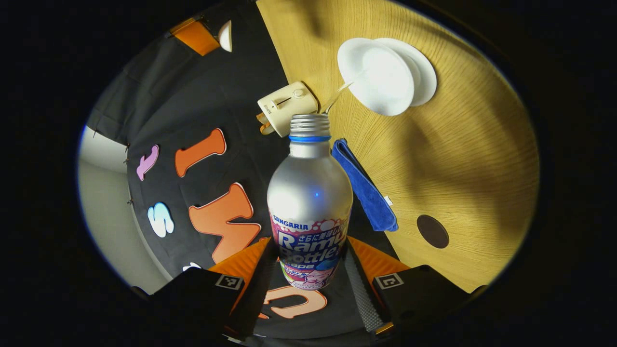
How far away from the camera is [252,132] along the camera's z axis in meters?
0.643

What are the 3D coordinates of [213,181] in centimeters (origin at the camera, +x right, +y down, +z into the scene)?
(-39.6, 2.6, 55.8)

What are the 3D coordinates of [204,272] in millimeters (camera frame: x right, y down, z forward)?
(-66, 69, 62)

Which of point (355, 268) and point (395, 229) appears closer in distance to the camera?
point (355, 268)

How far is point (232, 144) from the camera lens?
2.033 ft

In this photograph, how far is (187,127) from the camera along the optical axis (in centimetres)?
59.8

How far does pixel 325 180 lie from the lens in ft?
0.302

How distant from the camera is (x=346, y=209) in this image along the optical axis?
99 mm

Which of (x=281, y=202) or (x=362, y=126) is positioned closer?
(x=281, y=202)

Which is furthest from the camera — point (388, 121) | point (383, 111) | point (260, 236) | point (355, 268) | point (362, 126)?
point (260, 236)

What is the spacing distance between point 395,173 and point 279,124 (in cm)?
38.0

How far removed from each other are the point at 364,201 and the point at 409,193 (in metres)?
0.243

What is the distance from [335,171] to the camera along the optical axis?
98mm

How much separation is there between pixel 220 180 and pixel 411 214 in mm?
662

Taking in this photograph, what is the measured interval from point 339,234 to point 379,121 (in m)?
0.263

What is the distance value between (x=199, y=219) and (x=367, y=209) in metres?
0.691

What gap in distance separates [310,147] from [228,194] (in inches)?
22.49

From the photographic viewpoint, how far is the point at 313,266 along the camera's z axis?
0.105m

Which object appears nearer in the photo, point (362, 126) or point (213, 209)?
point (362, 126)

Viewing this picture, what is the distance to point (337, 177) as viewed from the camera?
0.316ft

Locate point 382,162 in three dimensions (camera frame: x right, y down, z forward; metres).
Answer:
(0.177, -0.038, 0.339)

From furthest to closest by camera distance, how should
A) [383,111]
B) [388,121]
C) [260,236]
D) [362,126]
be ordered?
[260,236] > [362,126] > [388,121] > [383,111]

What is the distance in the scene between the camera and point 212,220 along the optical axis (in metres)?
0.535
